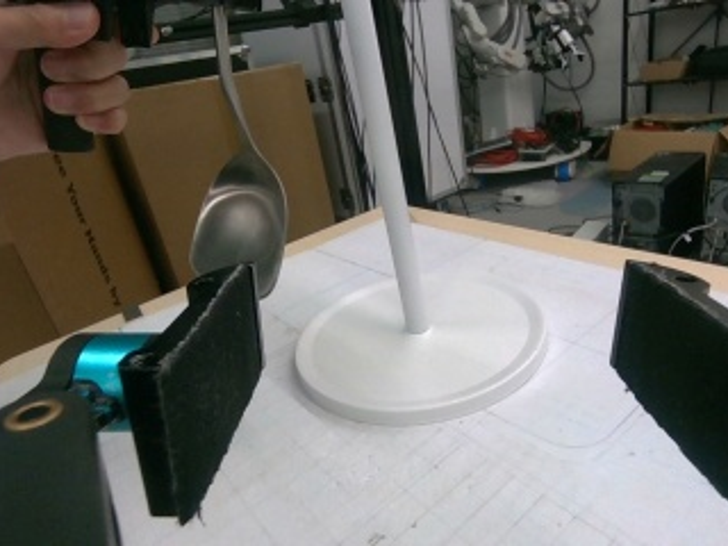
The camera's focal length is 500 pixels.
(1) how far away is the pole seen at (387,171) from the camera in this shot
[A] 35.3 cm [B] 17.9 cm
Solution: [A]
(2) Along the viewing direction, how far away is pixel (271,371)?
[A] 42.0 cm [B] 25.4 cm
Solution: [A]
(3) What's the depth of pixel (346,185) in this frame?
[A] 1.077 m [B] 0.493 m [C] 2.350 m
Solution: [C]
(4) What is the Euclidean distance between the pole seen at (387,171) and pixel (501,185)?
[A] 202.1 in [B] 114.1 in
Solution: [B]
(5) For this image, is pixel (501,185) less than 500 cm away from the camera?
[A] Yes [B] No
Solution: [A]
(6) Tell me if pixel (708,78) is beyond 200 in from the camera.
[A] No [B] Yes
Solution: [A]
